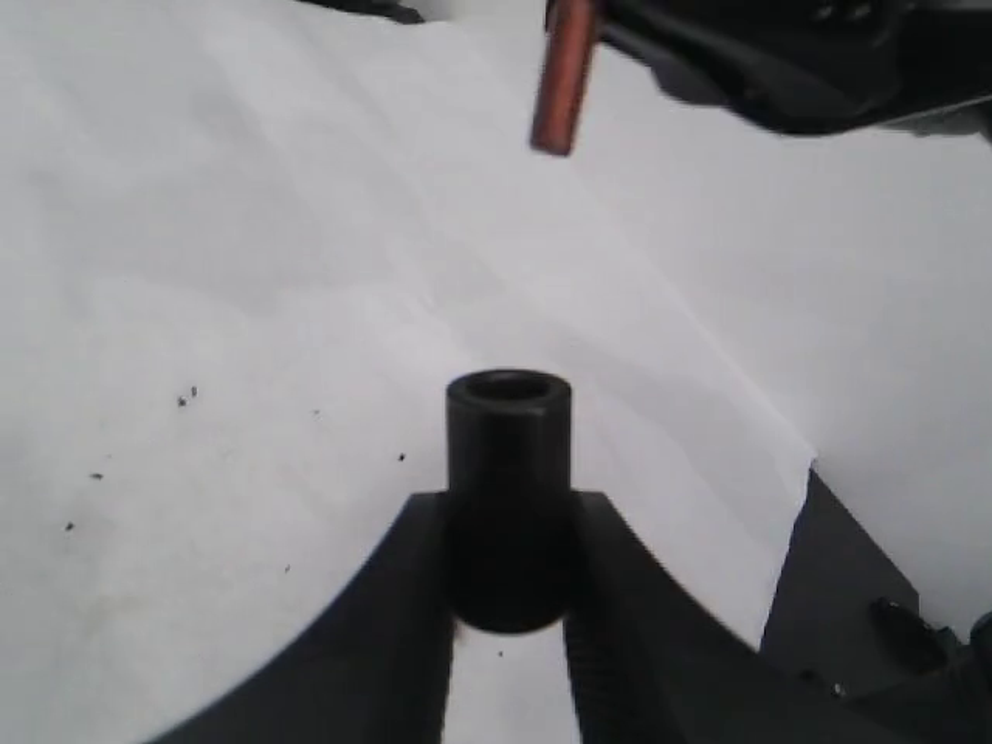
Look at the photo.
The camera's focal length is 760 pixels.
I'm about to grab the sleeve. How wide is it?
I'd put it at 18 millimeters.

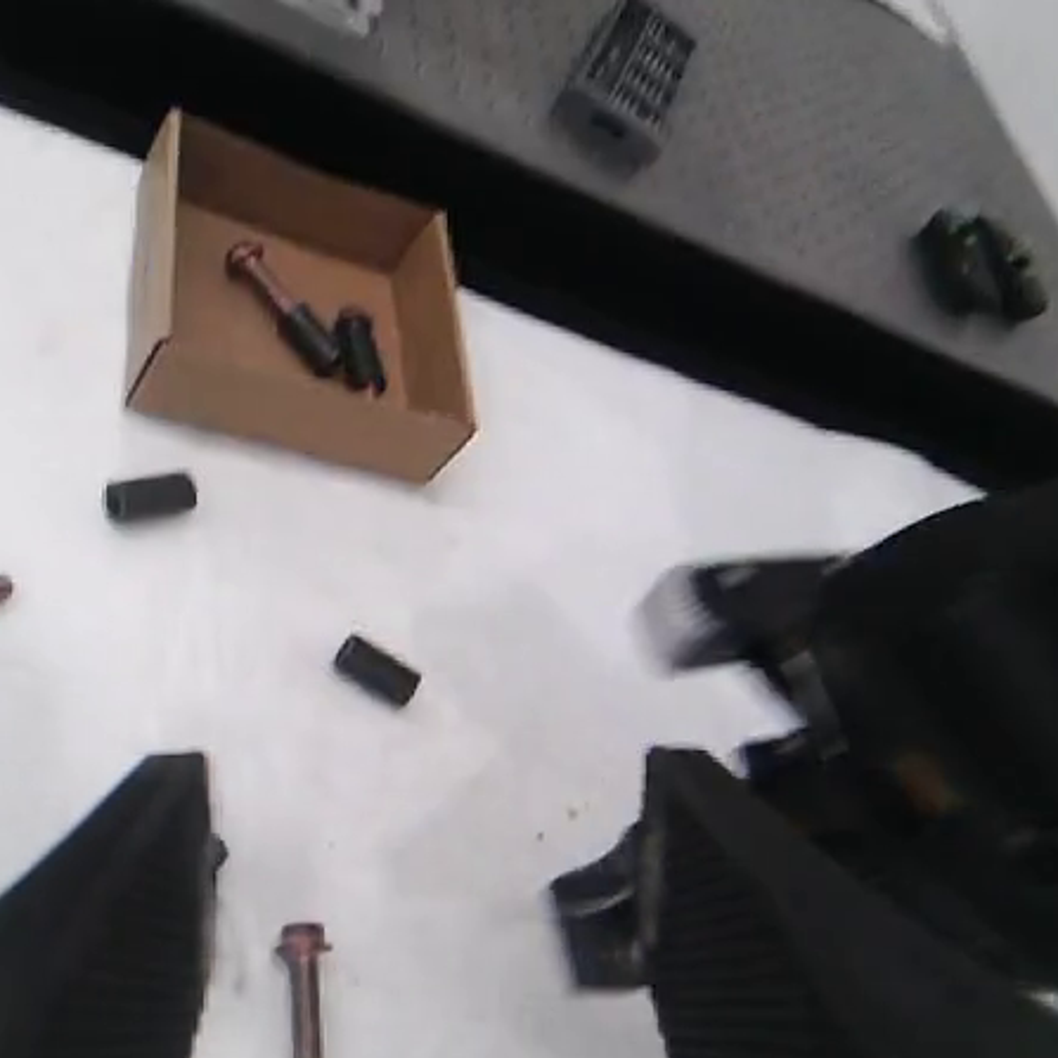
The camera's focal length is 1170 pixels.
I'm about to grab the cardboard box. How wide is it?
I'd put it at 156 millimeters.

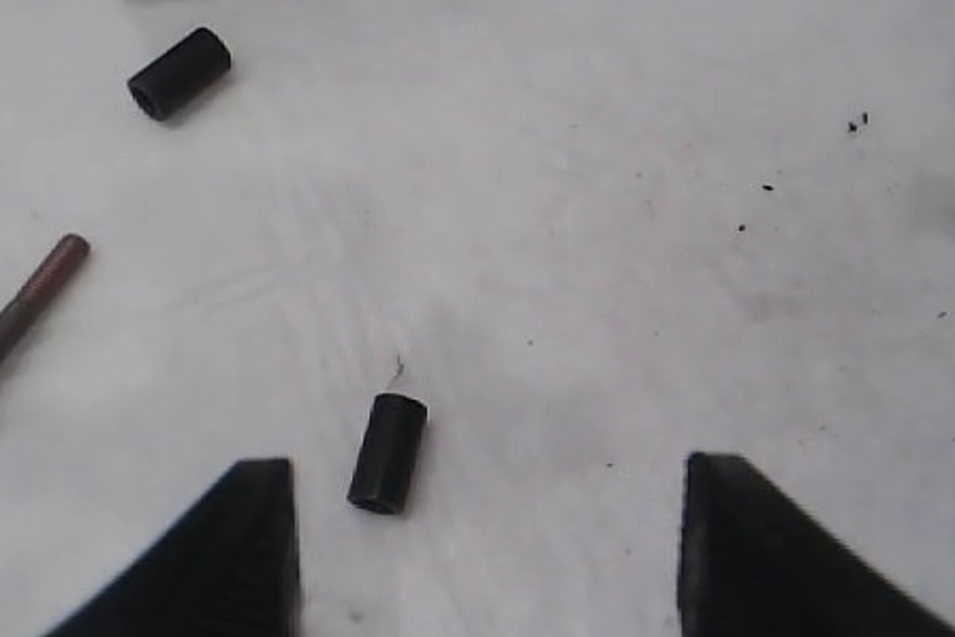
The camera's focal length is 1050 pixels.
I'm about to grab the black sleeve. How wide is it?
I'd put it at 18 millimeters.

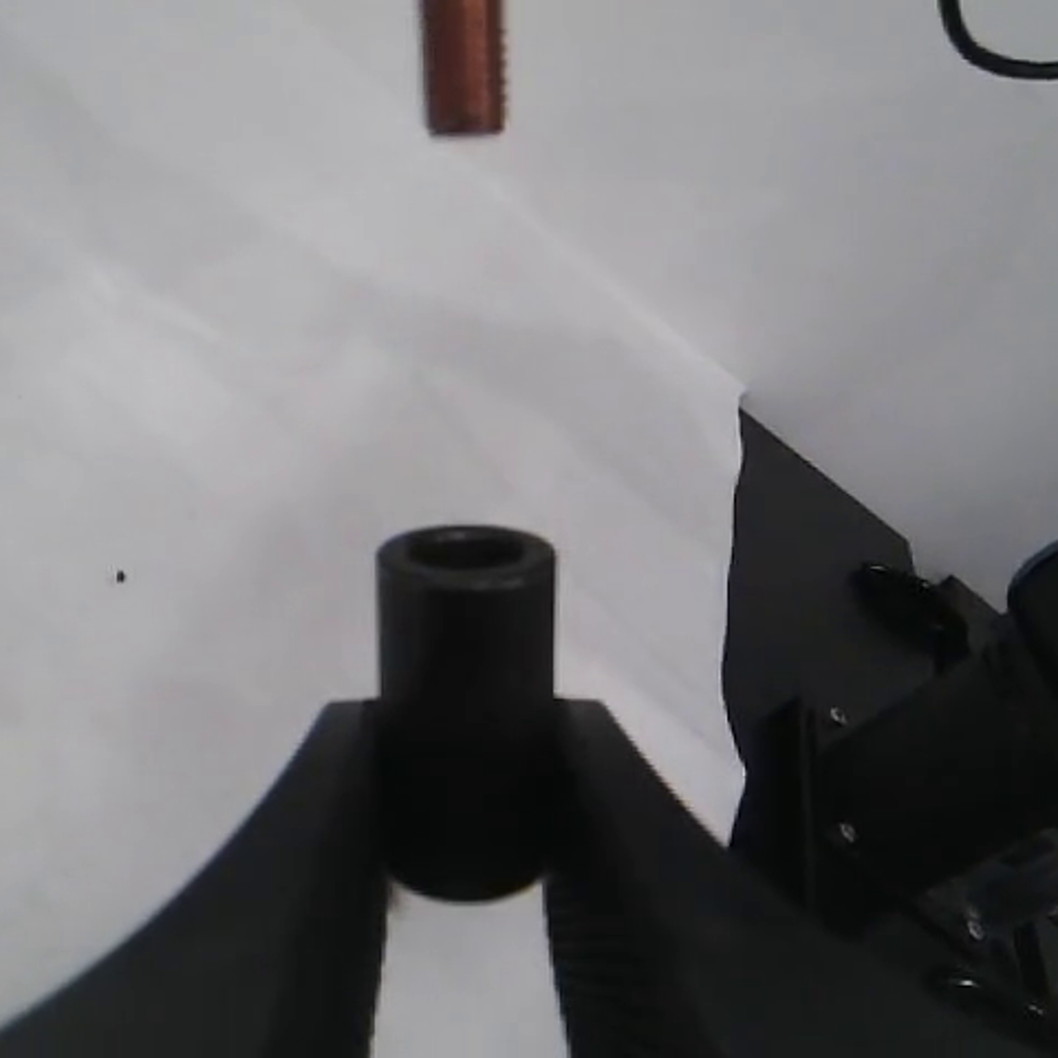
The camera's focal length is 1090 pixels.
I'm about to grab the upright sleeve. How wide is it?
I'd put it at 18 millimeters.

